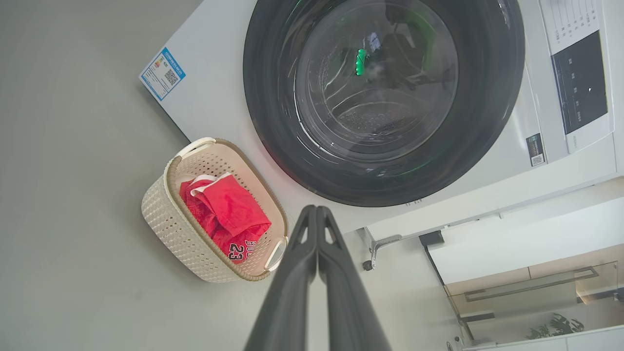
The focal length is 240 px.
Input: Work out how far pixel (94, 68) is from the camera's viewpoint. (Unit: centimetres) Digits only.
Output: 42
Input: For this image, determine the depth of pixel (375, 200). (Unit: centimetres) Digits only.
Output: 48
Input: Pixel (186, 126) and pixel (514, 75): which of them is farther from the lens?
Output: pixel (186, 126)
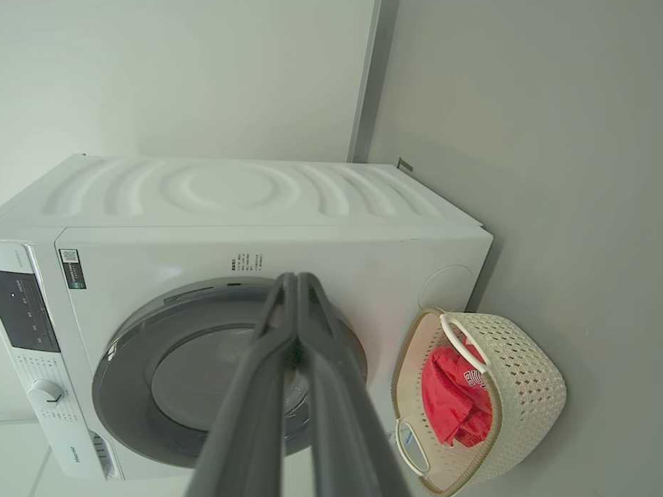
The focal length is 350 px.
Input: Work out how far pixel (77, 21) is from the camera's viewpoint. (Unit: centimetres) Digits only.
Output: 76
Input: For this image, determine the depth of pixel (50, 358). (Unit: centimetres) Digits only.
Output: 49
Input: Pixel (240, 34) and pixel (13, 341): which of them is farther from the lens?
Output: pixel (240, 34)
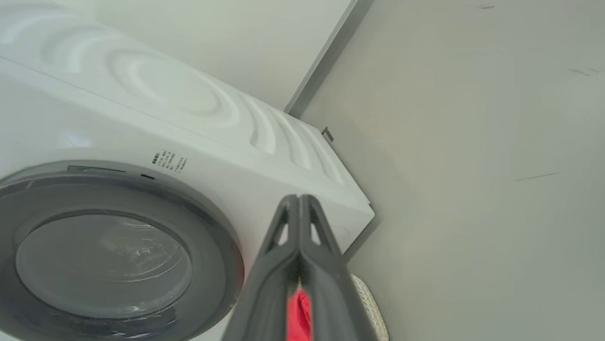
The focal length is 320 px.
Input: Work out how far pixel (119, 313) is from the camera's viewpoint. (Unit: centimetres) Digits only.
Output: 59
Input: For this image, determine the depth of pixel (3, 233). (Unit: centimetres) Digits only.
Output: 42
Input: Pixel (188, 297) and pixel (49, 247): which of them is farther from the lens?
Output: pixel (188, 297)
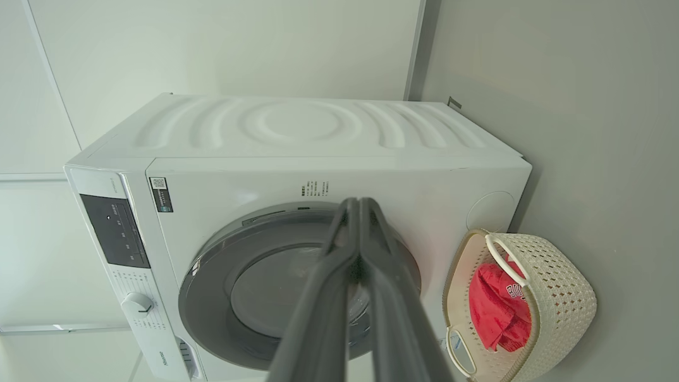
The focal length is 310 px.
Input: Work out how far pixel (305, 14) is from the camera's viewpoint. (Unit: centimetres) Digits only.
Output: 92
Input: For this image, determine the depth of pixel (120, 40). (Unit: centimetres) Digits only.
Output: 88
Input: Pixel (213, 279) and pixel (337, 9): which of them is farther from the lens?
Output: pixel (337, 9)
